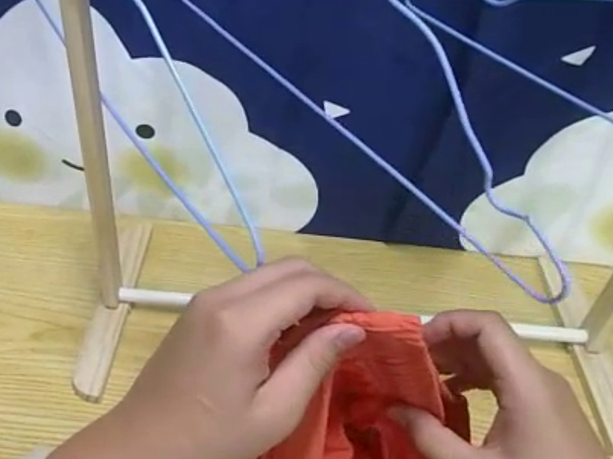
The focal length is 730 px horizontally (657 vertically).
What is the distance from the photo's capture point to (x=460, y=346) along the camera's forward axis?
1.447 feet

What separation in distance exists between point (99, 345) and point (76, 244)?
0.16 metres

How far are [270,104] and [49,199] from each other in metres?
0.27

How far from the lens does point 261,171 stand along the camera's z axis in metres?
0.71

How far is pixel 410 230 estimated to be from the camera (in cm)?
74.4

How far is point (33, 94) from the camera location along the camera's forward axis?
0.66 meters

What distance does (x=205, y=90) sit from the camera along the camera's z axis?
2.121ft

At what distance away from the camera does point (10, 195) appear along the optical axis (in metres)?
0.74

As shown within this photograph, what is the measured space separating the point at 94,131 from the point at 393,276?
13.92 inches

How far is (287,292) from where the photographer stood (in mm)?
350

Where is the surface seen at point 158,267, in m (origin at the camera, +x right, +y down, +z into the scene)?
(-0.145, 0.042, 0.705)

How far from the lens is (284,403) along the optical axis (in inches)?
13.85

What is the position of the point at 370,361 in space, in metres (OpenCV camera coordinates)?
(0.033, 0.079, 0.410)

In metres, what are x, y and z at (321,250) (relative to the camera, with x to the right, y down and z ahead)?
(0.014, 0.024, 0.759)

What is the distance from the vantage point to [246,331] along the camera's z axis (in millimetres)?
335
